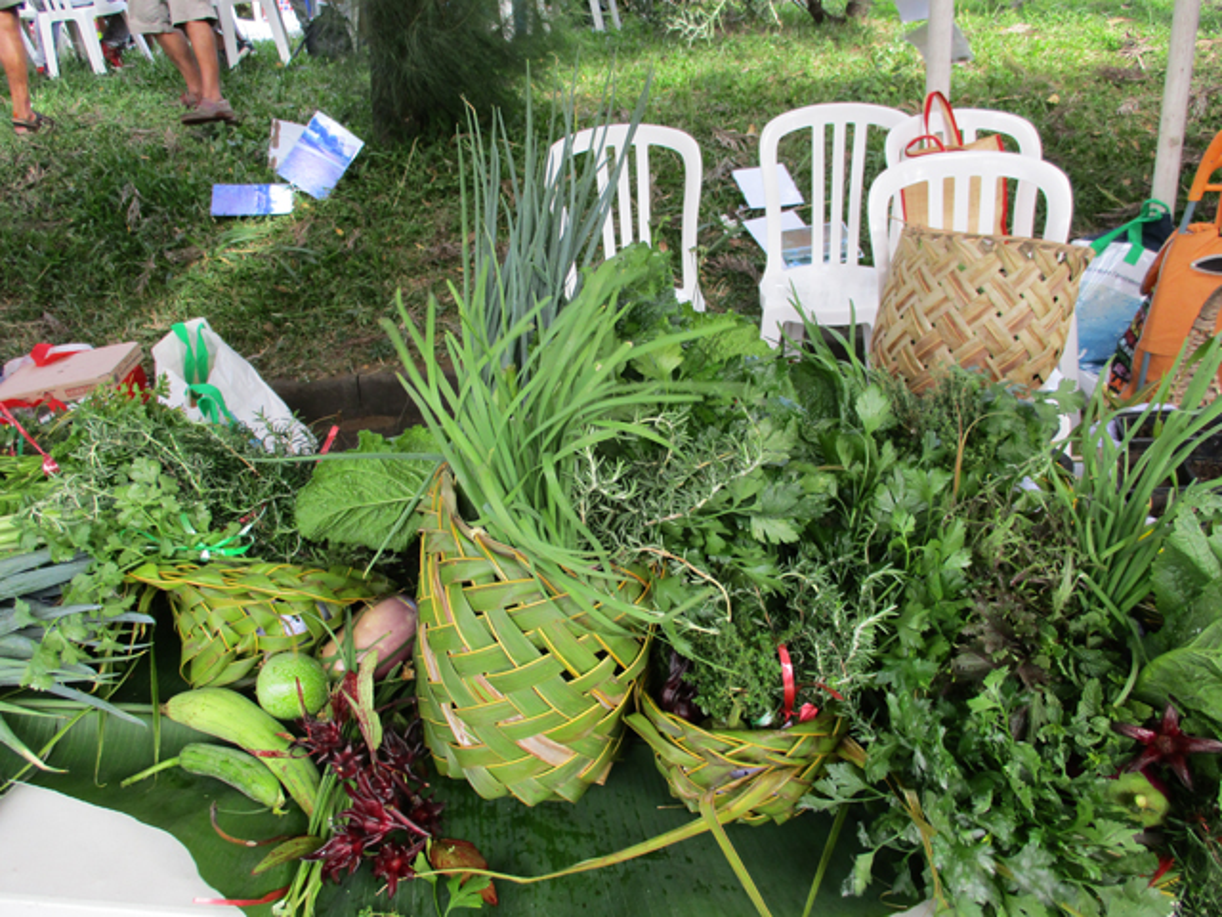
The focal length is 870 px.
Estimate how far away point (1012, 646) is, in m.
0.750
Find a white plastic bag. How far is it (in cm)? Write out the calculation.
Pixel: (222, 386)
Edge pixels: (161, 341), (310, 449)
Size in pixels = sqrt((310 - 161)^2 + (449 - 341)^2) = 184 px
Physical size: about 31.8 cm
Distance from the camera = focal length * physical size / size in pixels = 870 * 31.8 / 184 = 150.4 cm
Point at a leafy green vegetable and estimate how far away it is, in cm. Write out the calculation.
Pixel: (369, 493)
Edge pixels: (302, 535), (436, 447)
Size in pixels = sqrt((436 - 302)^2 + (535 - 447)^2) = 160 px
Physical size: about 18.1 cm
Distance from the camera = focal length * physical size / size in pixels = 870 * 18.1 / 160 = 98.4 cm
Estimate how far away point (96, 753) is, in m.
0.966
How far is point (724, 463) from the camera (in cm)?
72.7
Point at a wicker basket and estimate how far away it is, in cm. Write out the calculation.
Pixel: (514, 667)
Edge pixels: (430, 495), (579, 797)
Size in pixels = sqrt((579 - 430)^2 + (797 - 495)^2) = 337 px
Physical size: about 30.1 cm
Distance from the camera = focal length * physical size / size in pixels = 870 * 30.1 / 337 = 77.7 cm
